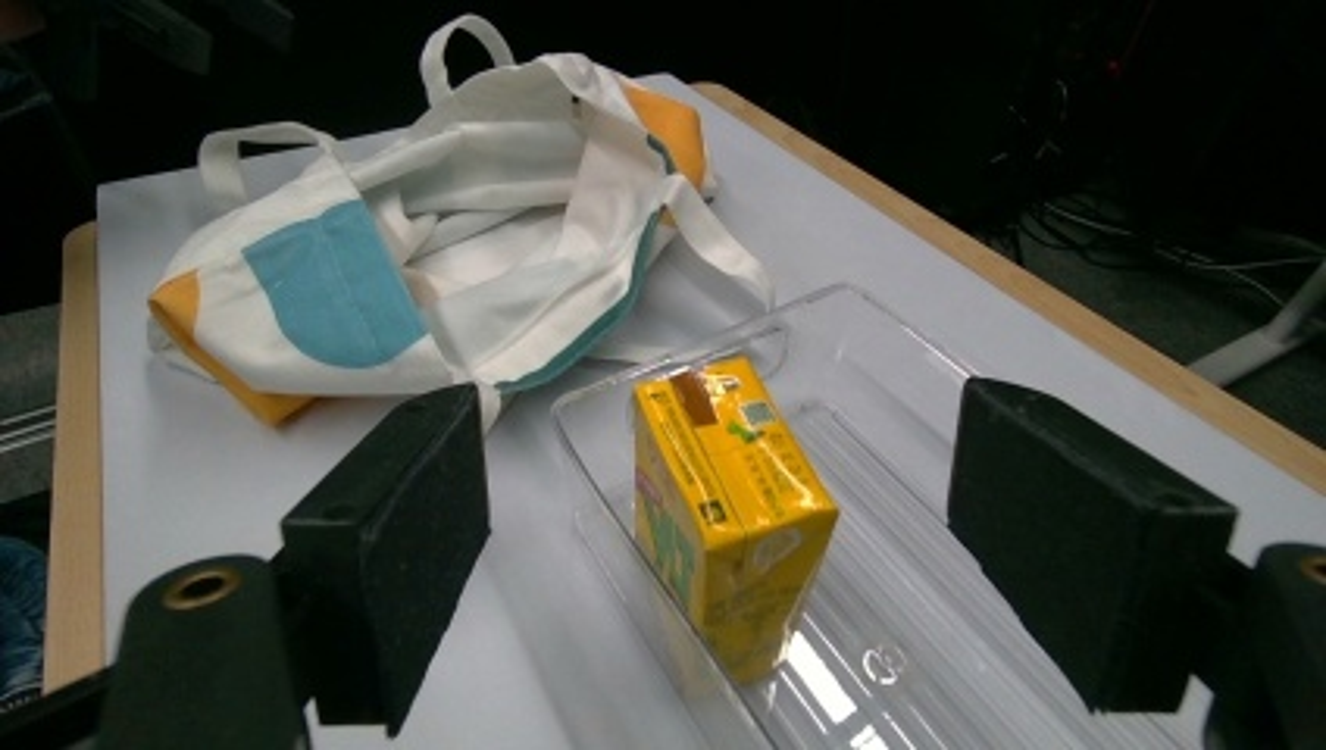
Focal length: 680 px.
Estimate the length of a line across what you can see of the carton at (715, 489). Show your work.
Physical span ~ 9.5 cm
Endpoints: (650, 380), (796, 623)
Apparent span = sqrt((796 - 650)**2 + (623 - 380)**2) = 283 px
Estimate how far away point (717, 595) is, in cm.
19.3
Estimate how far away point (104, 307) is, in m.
0.416
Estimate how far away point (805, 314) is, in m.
0.310
